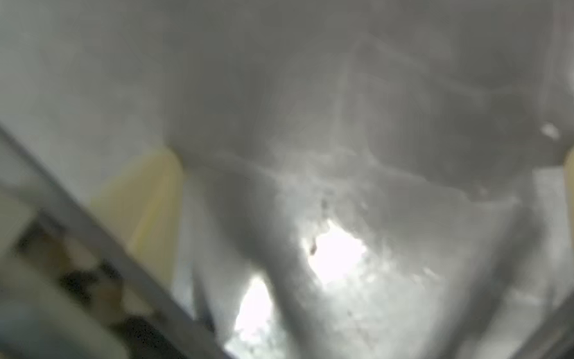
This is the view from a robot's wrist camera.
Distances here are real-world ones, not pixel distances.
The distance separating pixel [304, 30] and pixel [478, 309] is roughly 69 mm.
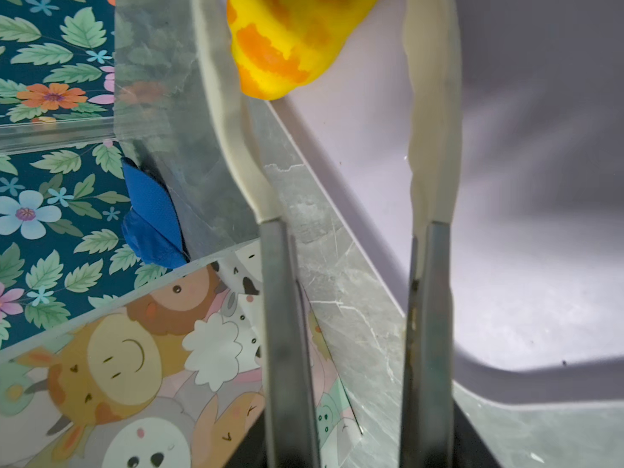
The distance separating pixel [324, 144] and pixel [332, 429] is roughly 229 mm.
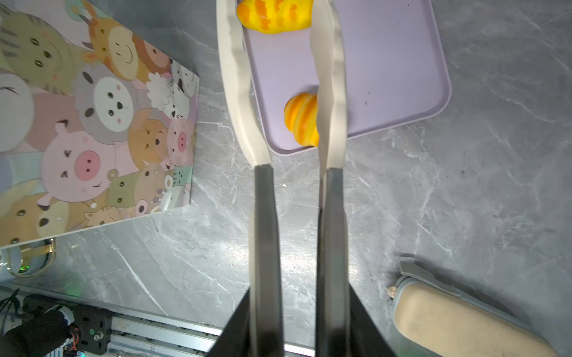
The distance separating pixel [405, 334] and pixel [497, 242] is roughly 170 mm.
